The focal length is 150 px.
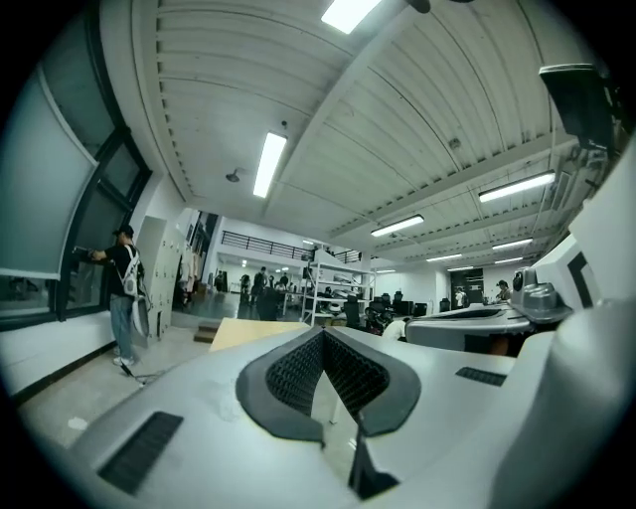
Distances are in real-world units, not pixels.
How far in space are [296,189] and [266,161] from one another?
3.301 ft

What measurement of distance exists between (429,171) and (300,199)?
2167 mm

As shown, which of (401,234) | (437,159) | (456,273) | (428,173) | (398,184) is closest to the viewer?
(437,159)

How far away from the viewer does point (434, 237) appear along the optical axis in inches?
132.07

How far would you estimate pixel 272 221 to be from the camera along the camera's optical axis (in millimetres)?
3458

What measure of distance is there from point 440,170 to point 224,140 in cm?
287.0

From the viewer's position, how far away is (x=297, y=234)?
379.1 centimetres

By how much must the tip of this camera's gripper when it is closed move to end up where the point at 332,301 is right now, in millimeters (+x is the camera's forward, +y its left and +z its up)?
(3576, -275, -1134)

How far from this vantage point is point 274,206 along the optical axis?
119.84 inches

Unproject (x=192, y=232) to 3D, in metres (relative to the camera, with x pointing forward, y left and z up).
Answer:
(3.349, 3.517, 0.618)

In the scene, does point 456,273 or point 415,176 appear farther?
point 456,273

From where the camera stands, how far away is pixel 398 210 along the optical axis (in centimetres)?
242.4

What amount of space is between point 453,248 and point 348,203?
4319 mm

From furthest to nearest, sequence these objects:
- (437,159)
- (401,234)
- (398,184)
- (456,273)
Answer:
1. (456,273)
2. (401,234)
3. (398,184)
4. (437,159)

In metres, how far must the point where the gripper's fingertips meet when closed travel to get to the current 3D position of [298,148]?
1.819

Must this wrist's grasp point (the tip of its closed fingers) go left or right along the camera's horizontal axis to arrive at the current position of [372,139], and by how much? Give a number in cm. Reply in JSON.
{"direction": "right", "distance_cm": 56.2}

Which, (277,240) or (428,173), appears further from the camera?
(277,240)

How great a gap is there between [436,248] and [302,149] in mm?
5101

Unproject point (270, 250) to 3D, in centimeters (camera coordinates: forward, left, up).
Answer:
(561.8, 193.8, 18.1)

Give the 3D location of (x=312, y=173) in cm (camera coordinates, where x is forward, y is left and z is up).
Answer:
(204.3, 12.6, 119.2)

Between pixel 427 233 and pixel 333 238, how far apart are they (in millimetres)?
2539

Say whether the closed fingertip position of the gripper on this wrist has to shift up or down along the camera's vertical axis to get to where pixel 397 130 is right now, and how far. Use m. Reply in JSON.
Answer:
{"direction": "up", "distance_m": 1.367}

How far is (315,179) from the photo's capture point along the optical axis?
2171 mm

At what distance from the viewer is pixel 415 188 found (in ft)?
6.630

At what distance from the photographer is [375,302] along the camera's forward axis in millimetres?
3790

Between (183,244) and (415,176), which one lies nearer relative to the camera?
(415,176)

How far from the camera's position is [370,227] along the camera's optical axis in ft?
11.777
